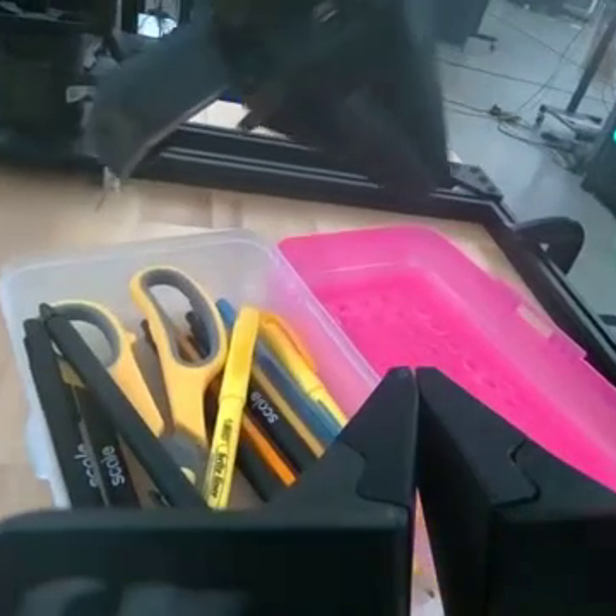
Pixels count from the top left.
How far across, left or right, is the supply box at 129,370 from the jaws (centimeters)?

left by 11.1

Would the supply box at 129,370 remain out ahead of the end effector after it moves 4.9 cm forward? (Y/N)

Y

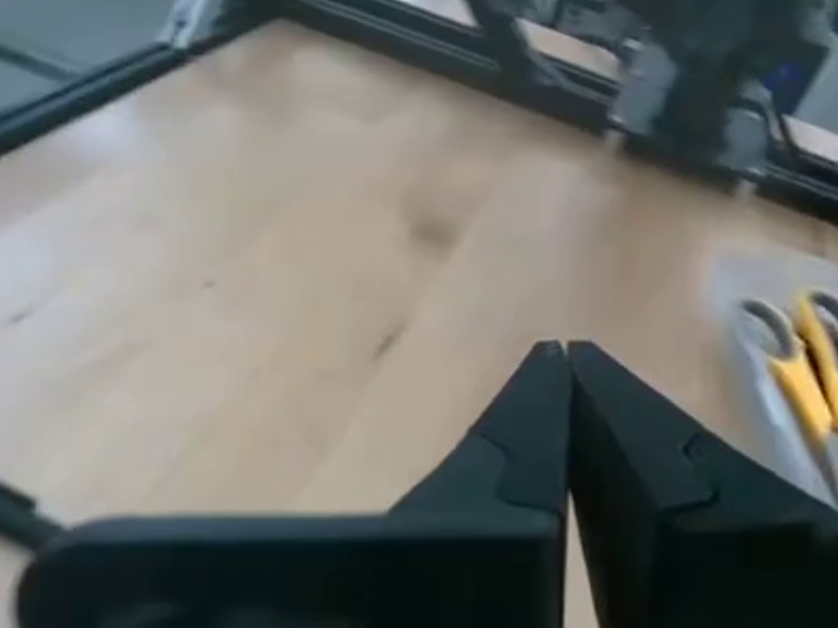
How far across, left or right, is the scissors at 805,362 from the jaws (centimeters)?

right by 14.4

Would the scissors at 805,362 remain out ahead of the end effector after it moves 9.3 cm forward? (Y/N)

Y

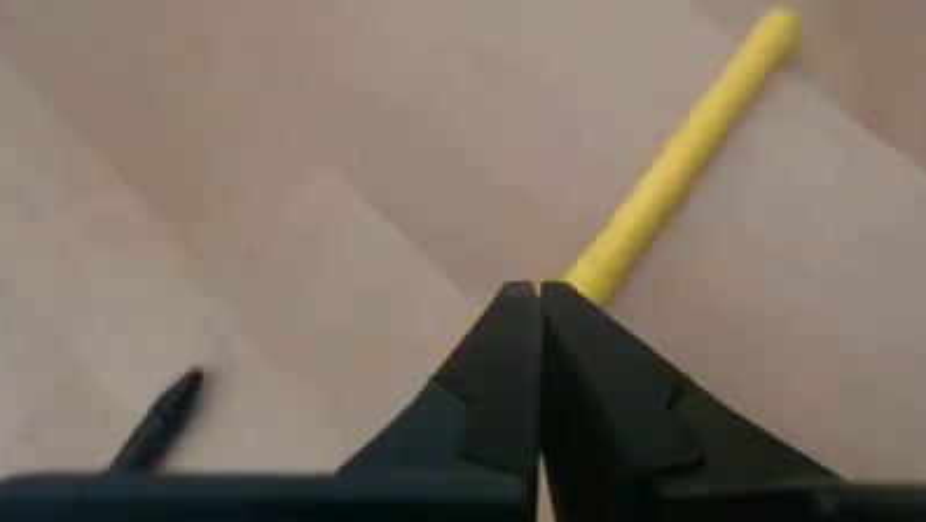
How far across, left or right, is the short yellow pencil at 681,160 from the jaws (centimeters)?

right by 4.2

Would the short yellow pencil at 681,160 remain out ahead of the end effector after it moves 3 cm forward? (Y/N)

Y

